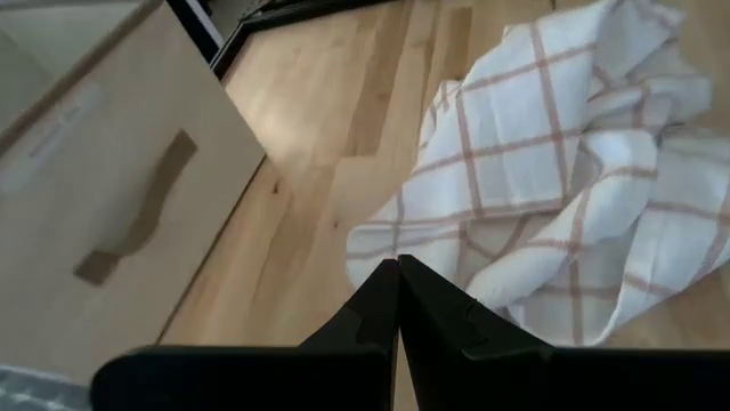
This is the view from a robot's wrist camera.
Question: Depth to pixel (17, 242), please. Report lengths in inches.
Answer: 9.3

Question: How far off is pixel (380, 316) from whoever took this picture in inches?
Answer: 2.7

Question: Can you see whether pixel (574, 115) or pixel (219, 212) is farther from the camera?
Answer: pixel (219, 212)

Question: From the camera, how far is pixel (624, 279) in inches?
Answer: 9.6

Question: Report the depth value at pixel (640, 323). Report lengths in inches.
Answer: 9.3

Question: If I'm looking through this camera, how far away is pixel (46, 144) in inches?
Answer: 9.6

